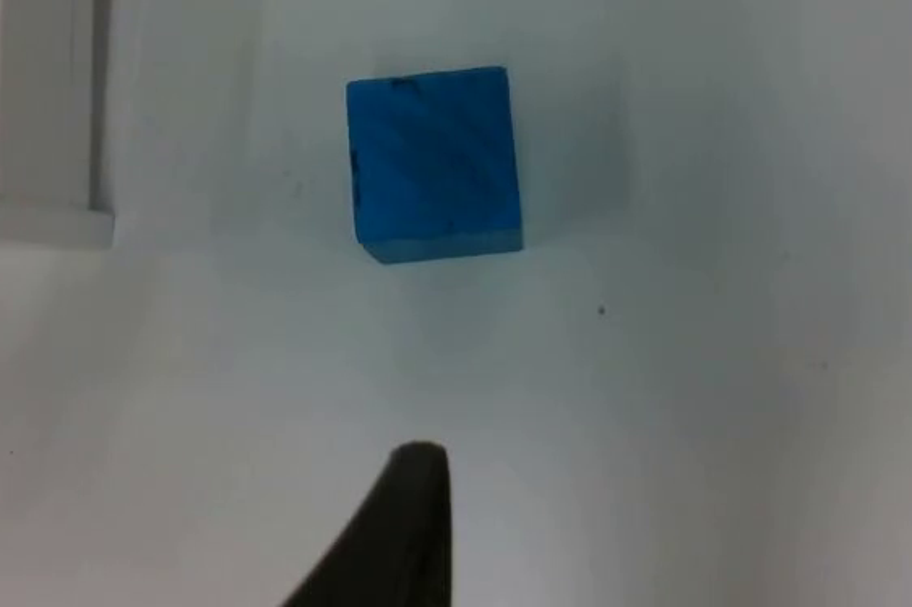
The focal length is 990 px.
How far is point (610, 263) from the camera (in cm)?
33.8
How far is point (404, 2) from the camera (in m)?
0.358
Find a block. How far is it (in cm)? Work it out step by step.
Pixel: (430, 135)
Edge pixels: (353, 174), (514, 158)
Apparent span = √((514 - 353)² + (174 - 158)²) = 162 px
Physical span ≈ 4.9 cm
Distance from the camera = focal length × physical span / apparent span = 990 × 4.9 / 162 = 29.9 cm
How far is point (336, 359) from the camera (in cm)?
33.7
